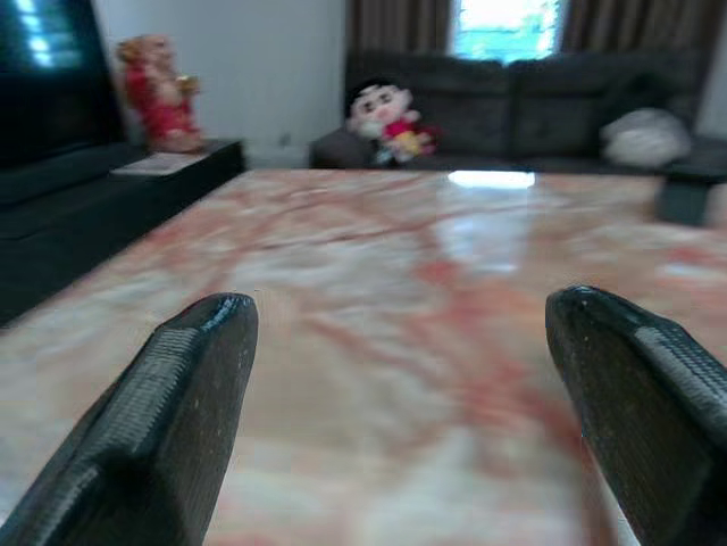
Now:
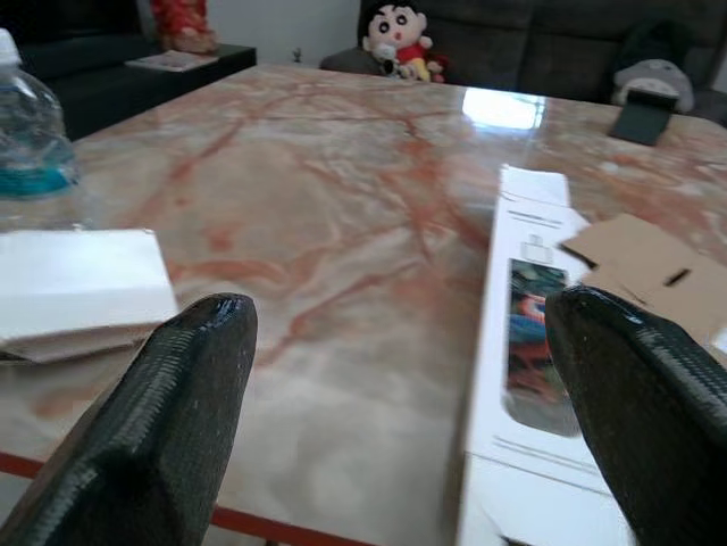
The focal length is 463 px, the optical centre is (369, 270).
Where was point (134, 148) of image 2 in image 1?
[99, 319]
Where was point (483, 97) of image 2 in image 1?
[494, 185]
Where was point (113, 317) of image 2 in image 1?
out of view
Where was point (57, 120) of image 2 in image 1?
out of view
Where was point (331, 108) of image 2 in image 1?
[331, 223]
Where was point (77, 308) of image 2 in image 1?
out of view
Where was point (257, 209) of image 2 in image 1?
[257, 415]
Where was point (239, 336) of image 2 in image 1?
on the gripper
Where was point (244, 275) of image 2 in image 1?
out of view
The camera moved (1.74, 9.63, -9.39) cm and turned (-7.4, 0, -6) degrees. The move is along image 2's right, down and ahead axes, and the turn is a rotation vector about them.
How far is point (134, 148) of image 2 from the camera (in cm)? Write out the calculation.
Match in image 1: (99, 319)
Lens distortion: small
With the camera's turn undone = (99, 319) rotated by (7.4, 0, 6) degrees = (99, 231)
Disparity in y = 231 - 148 = 83 px
Pixels from centre = 231 - 270 = -39 px
Depth = (focal length * move down - pixels from centre * move ahead) / disparity = (463 * 9.63 - (-39) * (-9.39)) / 83 = (4458.69 - 366.21) / 83 = 4092.48 / 83 = 49.3 cm
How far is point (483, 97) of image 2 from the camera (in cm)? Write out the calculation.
Match in image 1: (494, 185)
Lens distortion: small
With the camera's turn undone = (494, 185) rotated by (7.4, 0, 6) degrees = (510, 136)
Disparity in y = 136 - 97 = 39 px
Pixels from centre = 136 - 270 = -134 px
Depth = (focal length * move down - pixels from centre * move ahead) / disparity = (463 * 9.63 - (-134) * (-9.39)) / 39 = (4458.69 - 1258.26) / 39 = 3200.43 / 39 = 82.1 cm
